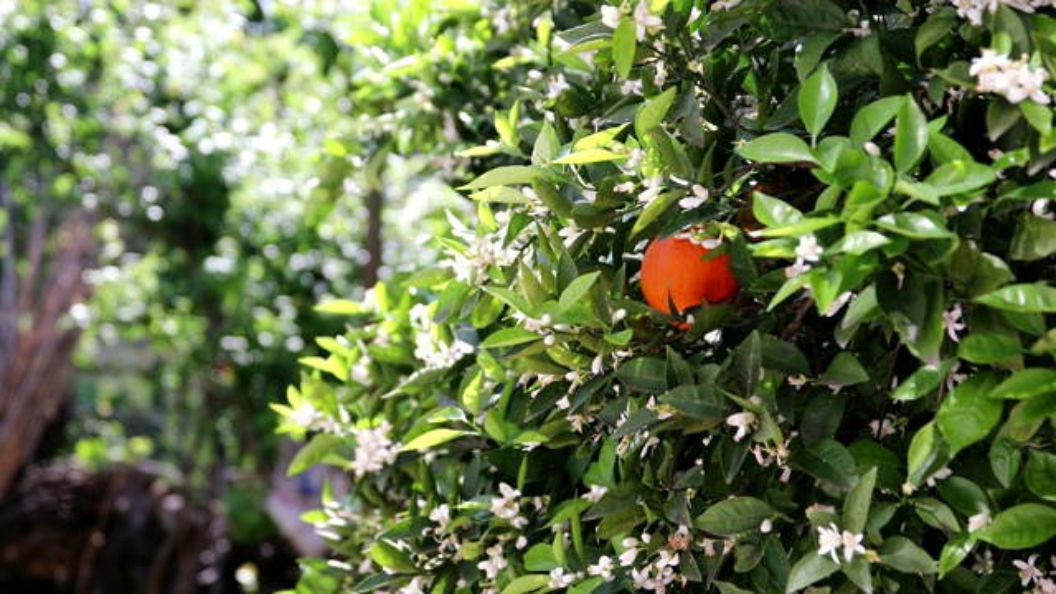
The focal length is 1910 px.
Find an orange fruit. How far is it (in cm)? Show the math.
Pixel: (683, 276)
Opposite edges: (642, 268), (736, 284)
Span in the image = √((736 - 642)² + (284 - 268)²) = 95 px
Physical span ≈ 7.4 cm
Depth = focal length · physical span / span in the image = 1910 · 7.4 / 95 = 148.8 cm
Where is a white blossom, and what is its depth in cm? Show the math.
Pixel: (1008, 78)
Opposite edges: (972, 63), (1050, 99)
Span in the image = √((1050 - 972)² + (99 - 63)²) = 86 px
Physical span ≈ 5.6 cm
Depth = focal length · physical span / span in the image = 1910 · 5.6 / 86 = 124.4 cm
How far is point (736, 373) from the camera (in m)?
1.413
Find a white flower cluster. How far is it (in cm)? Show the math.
Pixel: (479, 258)
Opposite edges: (451, 269), (512, 248)
Span in the image = √((512 - 451)² + (269 - 248)²) = 65 px
Physical span ≈ 5.3 cm
Depth = focal length · physical span / span in the image = 1910 · 5.3 / 65 = 155.7 cm
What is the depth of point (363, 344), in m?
1.943
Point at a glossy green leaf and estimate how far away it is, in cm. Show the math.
Pixel: (969, 411)
Opposite edges: (951, 454), (990, 373)
Span in the image = √((990 - 951)² + (454 - 373)²) = 90 px
Physical span ≈ 6.0 cm
Depth = focal length · physical span / span in the image = 1910 · 6.0 / 90 = 127.3 cm
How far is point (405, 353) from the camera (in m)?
1.870
